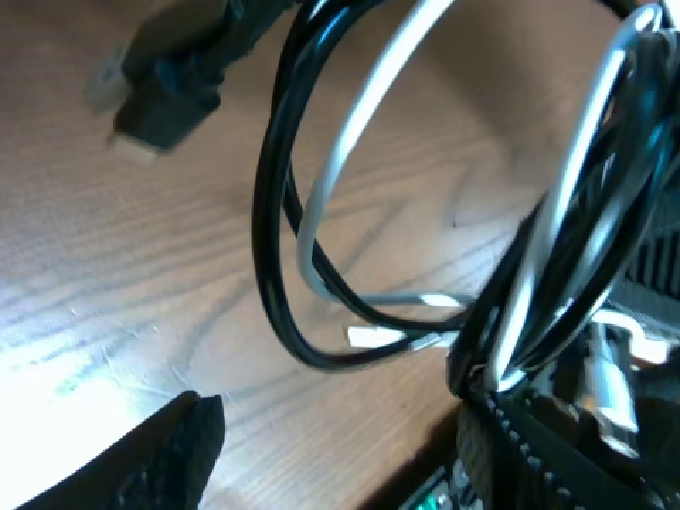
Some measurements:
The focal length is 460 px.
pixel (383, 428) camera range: 34.4 cm
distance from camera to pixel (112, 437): 22.2 cm
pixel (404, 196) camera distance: 33.2 cm
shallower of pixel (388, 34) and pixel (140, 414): pixel (140, 414)
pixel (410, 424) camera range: 36.2 cm
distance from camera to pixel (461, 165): 37.0 cm
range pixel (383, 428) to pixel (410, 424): 3.0 cm
